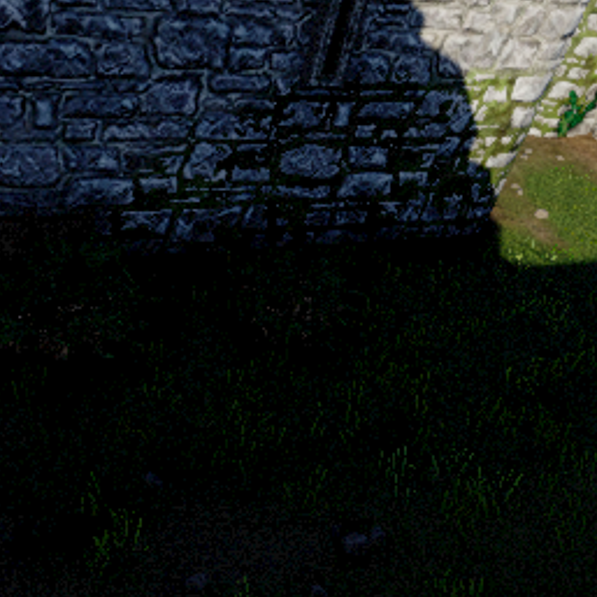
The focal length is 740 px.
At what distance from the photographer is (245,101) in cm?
1153

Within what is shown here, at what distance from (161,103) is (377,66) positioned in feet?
12.1

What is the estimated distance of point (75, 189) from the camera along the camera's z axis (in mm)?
11334

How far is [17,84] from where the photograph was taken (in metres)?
9.79

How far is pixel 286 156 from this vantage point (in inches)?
498

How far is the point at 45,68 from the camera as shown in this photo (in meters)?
9.81

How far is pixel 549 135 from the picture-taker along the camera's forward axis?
21.2 meters

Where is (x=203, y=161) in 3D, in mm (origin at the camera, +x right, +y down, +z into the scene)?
(-1610, -2341, 11990)

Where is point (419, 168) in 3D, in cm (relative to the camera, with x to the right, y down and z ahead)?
(220, -256, 1413)

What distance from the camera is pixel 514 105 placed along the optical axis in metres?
14.0

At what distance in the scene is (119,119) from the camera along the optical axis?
35.5ft

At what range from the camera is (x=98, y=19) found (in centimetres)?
965

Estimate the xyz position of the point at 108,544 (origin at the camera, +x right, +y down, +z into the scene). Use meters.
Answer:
(-2.15, 2.65, 8.38)
